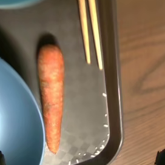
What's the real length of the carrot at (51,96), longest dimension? Around 14.2 cm
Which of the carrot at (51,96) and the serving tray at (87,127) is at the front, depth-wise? The carrot
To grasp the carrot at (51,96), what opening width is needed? Around 2.7 cm
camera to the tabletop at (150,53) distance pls Around 26.2 cm
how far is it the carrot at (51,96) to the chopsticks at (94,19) Around 9.8 cm
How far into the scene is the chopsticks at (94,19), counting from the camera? Around 21.7 cm
